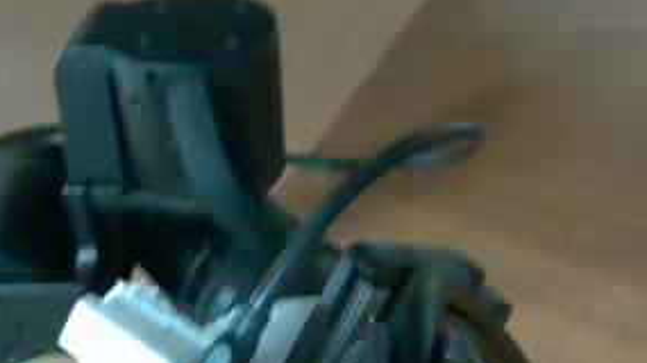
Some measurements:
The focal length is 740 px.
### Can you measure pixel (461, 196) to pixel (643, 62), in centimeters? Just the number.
23.5

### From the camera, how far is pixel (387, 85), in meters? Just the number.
1.069

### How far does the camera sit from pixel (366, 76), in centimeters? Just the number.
112.8

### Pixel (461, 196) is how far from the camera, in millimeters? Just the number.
786

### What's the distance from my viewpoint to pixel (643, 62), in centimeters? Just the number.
70.1

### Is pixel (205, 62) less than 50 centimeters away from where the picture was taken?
yes

